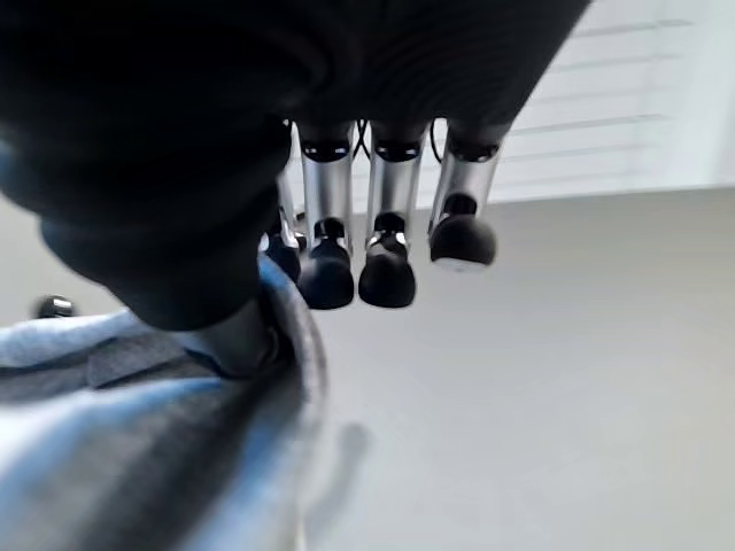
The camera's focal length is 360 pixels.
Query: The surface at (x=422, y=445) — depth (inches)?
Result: I'd say 15.6 in.
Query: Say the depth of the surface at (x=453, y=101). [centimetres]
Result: Estimated at 7.4 cm.
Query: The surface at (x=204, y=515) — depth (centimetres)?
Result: 8.7 cm or so.
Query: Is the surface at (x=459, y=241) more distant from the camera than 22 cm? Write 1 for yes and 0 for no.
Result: 0
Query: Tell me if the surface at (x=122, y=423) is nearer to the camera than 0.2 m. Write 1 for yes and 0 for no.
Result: 1
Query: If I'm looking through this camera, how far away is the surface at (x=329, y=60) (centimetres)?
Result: Looks like 6.1 cm.
